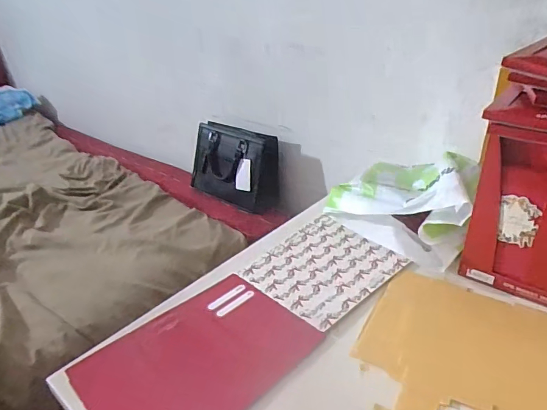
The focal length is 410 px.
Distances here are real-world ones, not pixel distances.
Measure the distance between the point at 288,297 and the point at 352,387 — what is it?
16.5 centimetres

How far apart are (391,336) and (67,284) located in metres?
0.635

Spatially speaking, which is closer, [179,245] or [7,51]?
[179,245]

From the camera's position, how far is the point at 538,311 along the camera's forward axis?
1.875ft

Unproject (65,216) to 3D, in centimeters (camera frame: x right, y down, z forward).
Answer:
(-55.3, 3.2, 110.2)

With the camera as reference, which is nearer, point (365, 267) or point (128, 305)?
point (365, 267)

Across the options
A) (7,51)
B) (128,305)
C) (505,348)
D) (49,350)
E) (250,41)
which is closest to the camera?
(505,348)

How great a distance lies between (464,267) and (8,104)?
1929mm

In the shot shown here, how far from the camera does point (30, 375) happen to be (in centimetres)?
64.4

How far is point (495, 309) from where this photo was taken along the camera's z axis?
571 mm

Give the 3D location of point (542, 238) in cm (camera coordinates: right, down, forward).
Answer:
(34.6, 4.3, 53.4)

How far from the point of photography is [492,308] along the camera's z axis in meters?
0.573

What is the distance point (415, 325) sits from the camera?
0.542 m

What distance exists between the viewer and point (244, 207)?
3.660 feet

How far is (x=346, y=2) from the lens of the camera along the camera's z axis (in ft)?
2.910

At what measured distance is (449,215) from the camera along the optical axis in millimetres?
668

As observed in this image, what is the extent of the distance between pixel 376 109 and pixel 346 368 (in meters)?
0.621

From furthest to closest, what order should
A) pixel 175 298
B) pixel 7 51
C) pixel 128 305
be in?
pixel 7 51
pixel 128 305
pixel 175 298

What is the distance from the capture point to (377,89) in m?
0.921

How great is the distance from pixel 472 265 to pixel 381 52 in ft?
1.639

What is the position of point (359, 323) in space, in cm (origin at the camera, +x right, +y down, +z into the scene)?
(11.4, 15.8, 55.3)

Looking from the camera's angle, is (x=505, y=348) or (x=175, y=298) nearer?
(x=505, y=348)

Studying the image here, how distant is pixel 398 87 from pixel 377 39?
0.112m
